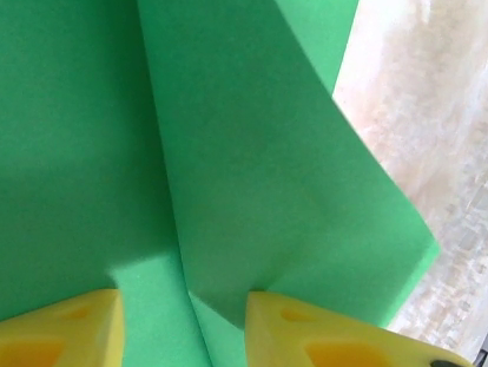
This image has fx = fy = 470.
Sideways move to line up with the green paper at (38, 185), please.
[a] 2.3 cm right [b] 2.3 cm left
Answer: [b]
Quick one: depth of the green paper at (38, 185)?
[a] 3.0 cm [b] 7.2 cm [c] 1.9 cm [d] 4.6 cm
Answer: [b]
